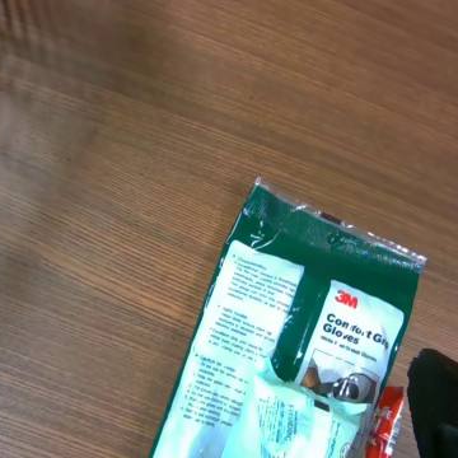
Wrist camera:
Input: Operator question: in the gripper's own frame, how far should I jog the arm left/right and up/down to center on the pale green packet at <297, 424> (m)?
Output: 0.058 meters right; 0.124 meters down
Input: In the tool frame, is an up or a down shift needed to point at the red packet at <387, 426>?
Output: Down
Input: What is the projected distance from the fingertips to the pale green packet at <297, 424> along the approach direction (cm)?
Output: 8.6 centimeters
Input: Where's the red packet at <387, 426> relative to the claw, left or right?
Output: Right
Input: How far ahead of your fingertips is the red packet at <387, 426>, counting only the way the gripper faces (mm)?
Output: 102 millimeters
